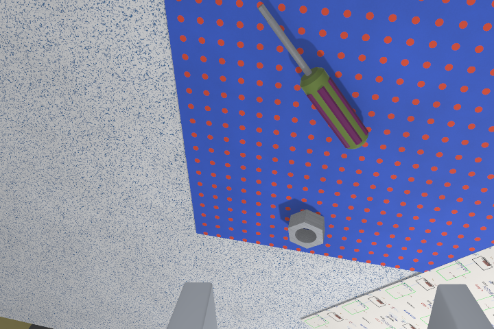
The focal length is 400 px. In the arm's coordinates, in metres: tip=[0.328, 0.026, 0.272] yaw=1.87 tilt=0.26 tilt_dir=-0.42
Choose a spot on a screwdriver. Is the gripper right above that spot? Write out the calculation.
Screwdriver: pixel (324, 94)
Going straight down, the gripper lands at: (352, 29)
Gap right in the image ≈ -0.014 m
Gap up in the image ≈ -0.039 m
Image right, in the arm's axes = (cos(yaw), sin(yaw)) = (cos(1.87), sin(1.87)) = (-0.295, 0.956)
Image up, in the arm's axes = (-sin(yaw), cos(yaw)) = (-0.956, -0.295)
Move = gap right × image right + gap up × image up = -0.014 × (-0.295, 0.956) + (-0.039) × (-0.956, -0.295) = (0.041, -0.002) m
Goal = tip + move = (0.328, 0.026) + (0.041, -0.002) = (0.369, 0.024) m
Distance to move = √(0.041² + (-0.002)²) = 0.041 m
Lined up (within 0.02 m)? 0.041 ≥ 0.02, so no
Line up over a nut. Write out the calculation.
Nut: pixel (305, 234)
Going straight down, the gripper lands at: (352, 29)
Gap right in the image ≈ -0.023 m
Gap up in the image ≈ -0.201 m
Image right, in the arm's axes = (cos(yaw), sin(yaw)) = (cos(1.87), sin(1.87)) = (-0.295, 0.956)
Image up, in the arm's axes = (-sin(yaw), cos(yaw)) = (-0.956, -0.295)
Move = gap right × image right + gap up × image up = -0.023 × (-0.295, 0.956) + (-0.201) × (-0.956, -0.295) = (0.199, 0.037) m
Goal = tip + move = (0.328, 0.026) + (0.199, 0.037) = (0.527, 0.063) m
Distance to move = √(0.199² + 0.037²) = 0.202 m
Lined up to begin with (within 0.02 m)? 0.202 ≥ 0.02, so no
